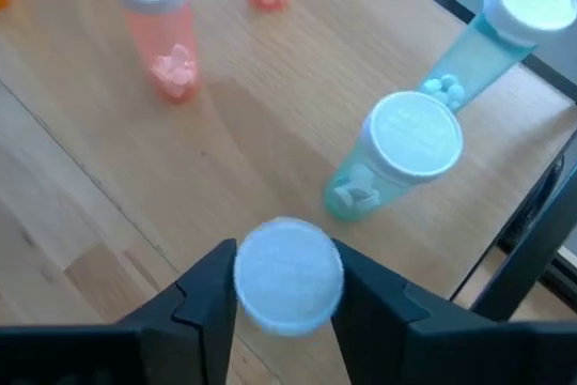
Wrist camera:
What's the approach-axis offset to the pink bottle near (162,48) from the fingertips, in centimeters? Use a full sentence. Projected onto the approach axis, the distance from the fingertips to the pink bottle near (162,48) comes to 5.3 centimeters.
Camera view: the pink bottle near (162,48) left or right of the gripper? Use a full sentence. To line up with the pink bottle near (162,48), the gripper must shift left.
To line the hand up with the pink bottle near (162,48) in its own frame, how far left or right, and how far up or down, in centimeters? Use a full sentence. In the gripper's frame, pointing the fingers straight at the pink bottle near (162,48) calls for a shift of 4.6 centimeters left and 6.1 centimeters up.
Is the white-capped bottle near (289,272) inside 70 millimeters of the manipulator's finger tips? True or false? true
